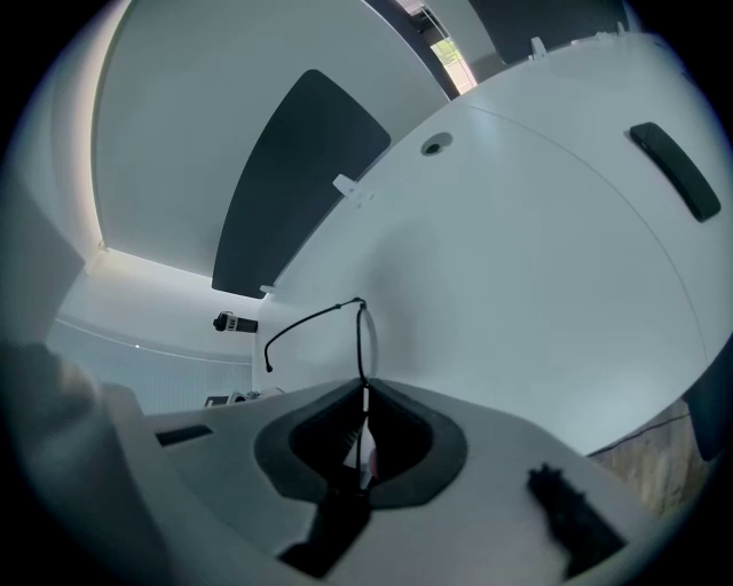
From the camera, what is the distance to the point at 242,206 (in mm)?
365

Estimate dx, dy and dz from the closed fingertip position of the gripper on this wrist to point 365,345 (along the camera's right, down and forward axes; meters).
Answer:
(0.004, 0.036, 0.168)

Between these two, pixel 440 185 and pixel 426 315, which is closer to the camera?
pixel 426 315

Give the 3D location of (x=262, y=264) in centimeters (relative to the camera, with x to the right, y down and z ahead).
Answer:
(-37.3, -9.3, 55.6)

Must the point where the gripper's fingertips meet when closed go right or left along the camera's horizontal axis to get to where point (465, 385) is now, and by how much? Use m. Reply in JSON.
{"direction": "right", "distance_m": 0.116}

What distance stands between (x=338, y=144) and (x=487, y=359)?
0.470 meters

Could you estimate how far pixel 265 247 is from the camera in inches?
19.72

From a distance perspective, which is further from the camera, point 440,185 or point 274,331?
point 274,331

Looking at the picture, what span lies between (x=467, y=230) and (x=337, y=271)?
269mm

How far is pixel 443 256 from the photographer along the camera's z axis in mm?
219

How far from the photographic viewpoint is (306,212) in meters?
0.446

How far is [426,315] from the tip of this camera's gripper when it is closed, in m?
0.141

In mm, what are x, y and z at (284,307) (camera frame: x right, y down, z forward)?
(-279, 55, 545)

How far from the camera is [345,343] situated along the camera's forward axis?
0.308 metres

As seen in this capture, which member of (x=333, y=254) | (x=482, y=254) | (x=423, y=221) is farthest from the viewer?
(x=333, y=254)

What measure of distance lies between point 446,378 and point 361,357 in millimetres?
140

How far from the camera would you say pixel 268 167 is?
31.1 centimetres

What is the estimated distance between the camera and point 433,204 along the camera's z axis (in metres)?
0.246

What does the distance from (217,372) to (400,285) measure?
0.867 meters

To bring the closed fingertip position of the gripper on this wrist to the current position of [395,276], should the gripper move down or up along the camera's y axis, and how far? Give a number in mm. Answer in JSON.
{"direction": "up", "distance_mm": 76}

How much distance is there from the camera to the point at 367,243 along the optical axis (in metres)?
0.331

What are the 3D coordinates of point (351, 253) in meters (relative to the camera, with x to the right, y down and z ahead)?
(-0.035, -0.080, 0.360)

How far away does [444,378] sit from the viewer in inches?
7.13

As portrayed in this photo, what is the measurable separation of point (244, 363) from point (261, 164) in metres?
0.803

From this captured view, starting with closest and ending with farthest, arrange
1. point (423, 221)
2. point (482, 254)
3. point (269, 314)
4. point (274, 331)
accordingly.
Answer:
point (482, 254), point (423, 221), point (274, 331), point (269, 314)

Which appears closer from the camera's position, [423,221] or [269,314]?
[423,221]

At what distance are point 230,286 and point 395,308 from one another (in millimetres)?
681
